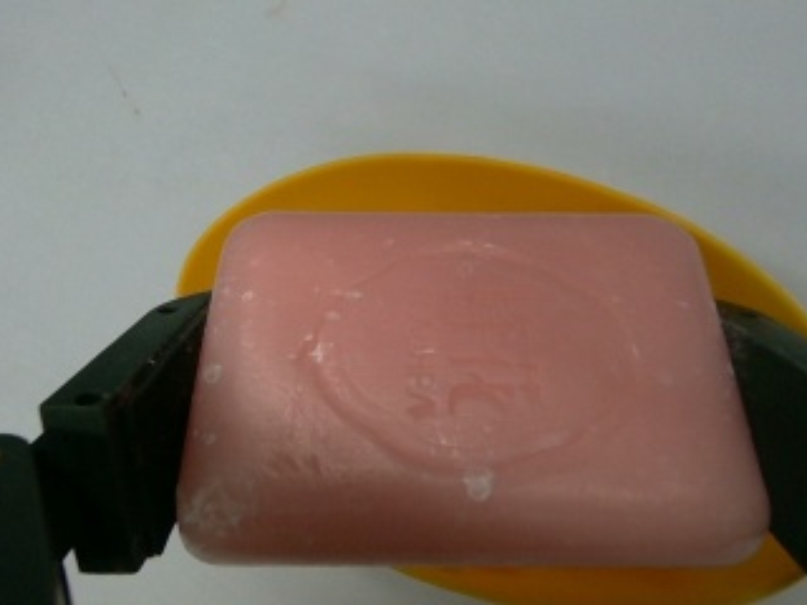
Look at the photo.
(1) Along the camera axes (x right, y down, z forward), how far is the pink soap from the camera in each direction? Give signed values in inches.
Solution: (0.3, 0.5, 2.8)
